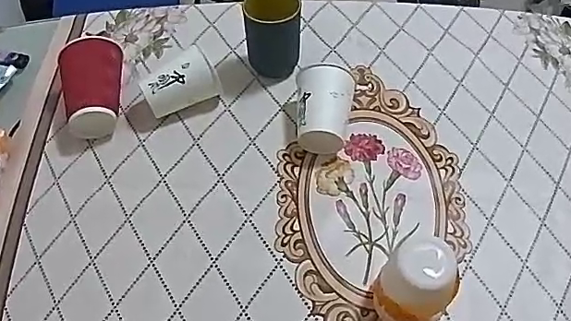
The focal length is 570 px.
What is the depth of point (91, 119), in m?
0.656
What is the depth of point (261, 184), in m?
0.648
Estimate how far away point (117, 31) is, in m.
0.787
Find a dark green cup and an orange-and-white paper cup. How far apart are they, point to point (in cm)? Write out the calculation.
Dark green cup: pixel (273, 32), depth: about 65.1 cm
Orange-and-white paper cup: pixel (416, 283), depth: about 49.1 cm
Gap across the image: about 31.3 cm
Depth gap = 65.1 - 49.1 = 16.0 cm
Total distance = sqrt(gap across the image^2 + depth gap^2) = sqrt(31.3^2 + 16.0^2) = 35.2 cm
